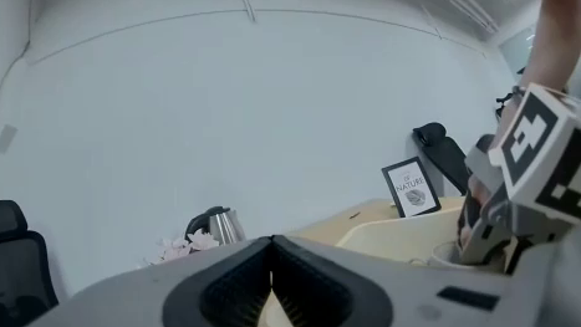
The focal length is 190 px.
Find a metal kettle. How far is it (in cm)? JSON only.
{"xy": [219, 220], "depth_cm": 53.7}
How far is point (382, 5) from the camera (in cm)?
143.1
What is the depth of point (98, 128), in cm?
73.6
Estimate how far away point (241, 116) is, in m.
0.90
